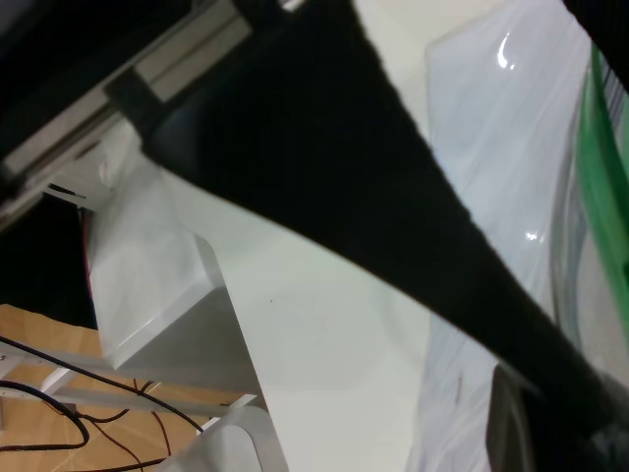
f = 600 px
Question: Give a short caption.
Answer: A tilted wrist-camera view shows a white table surface, clear plastic and cables above a wooden floor.

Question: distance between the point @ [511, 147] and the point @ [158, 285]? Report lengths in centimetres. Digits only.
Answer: 78.4

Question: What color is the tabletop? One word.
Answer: White

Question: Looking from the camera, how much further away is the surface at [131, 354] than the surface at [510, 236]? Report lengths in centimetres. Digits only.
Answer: 70.5

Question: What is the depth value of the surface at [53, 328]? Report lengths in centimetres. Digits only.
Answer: 203.7

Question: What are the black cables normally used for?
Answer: They are normally used to carry power or data between devices.

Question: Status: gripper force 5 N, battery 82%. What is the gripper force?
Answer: The gripper force is 5 N.

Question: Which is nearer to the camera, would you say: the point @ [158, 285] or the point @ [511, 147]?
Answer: point @ [511, 147]

